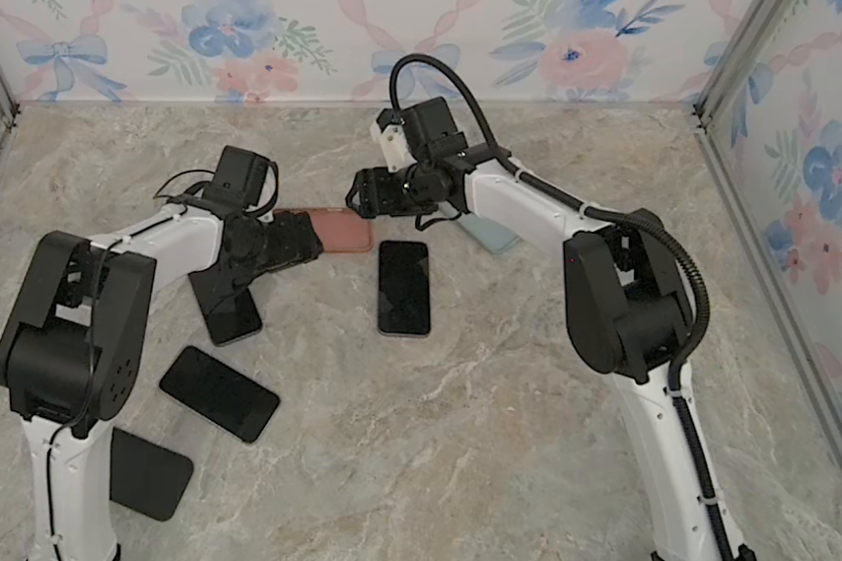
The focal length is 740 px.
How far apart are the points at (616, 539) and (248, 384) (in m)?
0.455
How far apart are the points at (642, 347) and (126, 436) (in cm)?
58.9
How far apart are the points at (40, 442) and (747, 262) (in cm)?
97.9
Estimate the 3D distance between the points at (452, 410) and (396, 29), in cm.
57.7
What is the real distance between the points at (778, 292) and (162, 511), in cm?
90.1
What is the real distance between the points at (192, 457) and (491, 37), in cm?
76.1
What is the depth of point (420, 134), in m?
0.901
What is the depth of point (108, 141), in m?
1.186
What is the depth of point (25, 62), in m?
1.200
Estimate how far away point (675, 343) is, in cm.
63.5
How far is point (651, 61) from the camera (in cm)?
120.5
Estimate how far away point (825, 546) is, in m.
0.815
